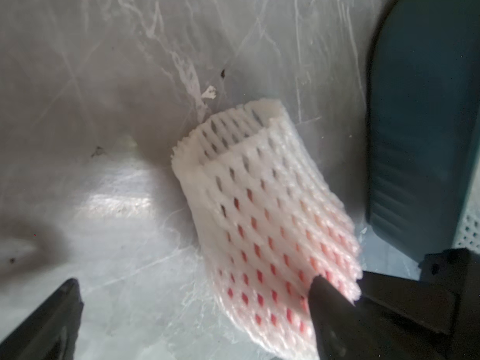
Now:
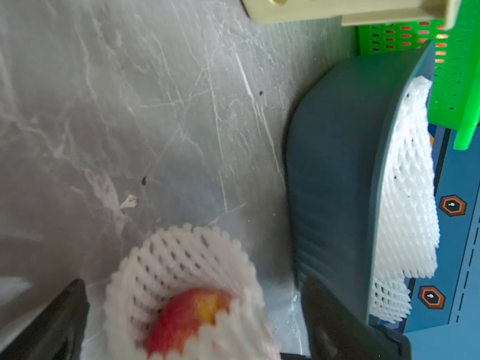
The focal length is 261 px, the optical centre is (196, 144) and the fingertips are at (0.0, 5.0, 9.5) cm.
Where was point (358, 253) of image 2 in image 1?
[453, 174]
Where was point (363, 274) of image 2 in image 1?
[456, 201]
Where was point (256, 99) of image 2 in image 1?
out of view
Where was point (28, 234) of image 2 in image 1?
[130, 105]
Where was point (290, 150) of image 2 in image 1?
[377, 62]
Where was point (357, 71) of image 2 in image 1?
out of view
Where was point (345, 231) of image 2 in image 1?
[439, 151]
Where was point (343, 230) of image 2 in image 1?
[436, 150]
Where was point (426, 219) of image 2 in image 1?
out of view
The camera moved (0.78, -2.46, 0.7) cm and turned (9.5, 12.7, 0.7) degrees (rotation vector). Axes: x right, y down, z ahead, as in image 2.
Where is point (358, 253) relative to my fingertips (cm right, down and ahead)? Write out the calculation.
In image 1: (453, 174)
Lens distortion: small, but non-square pixels can throw off triangulation
Depth by eye ≈ 17.1 cm
Right of the camera ≈ 10.6 cm
Down from the camera ≈ 6.7 cm
Offset = (right, down, depth) − fingertips = (10.6, 6.7, 17.1) − (0.0, 5.0, 9.5) = (10.6, 1.7, 7.6) cm
Between the fingers? no
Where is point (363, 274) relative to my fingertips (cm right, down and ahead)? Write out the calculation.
In image 1: (456, 201)
Lens distortion: small, but non-square pixels can throw off triangulation
Depth by eye ≈ 17.5 cm
Right of the camera ≈ 11.3 cm
Down from the camera ≈ 8.2 cm
Offset = (right, down, depth) − fingertips = (11.3, 8.2, 17.5) − (0.0, 5.0, 9.5) = (11.3, 3.2, 8.0) cm
Between the fingers? no
